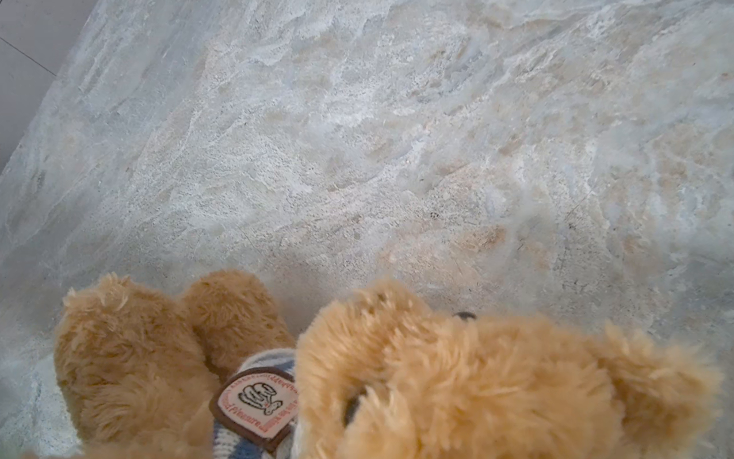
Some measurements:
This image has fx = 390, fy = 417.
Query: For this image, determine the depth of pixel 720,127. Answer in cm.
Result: around 21.4 cm
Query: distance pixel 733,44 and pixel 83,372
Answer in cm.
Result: around 39.0 cm
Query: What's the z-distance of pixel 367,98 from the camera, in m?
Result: around 0.336 m
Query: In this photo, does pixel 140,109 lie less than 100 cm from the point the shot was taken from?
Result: yep
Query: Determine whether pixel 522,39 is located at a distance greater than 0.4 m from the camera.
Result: nope
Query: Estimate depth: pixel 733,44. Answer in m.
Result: around 0.229 m
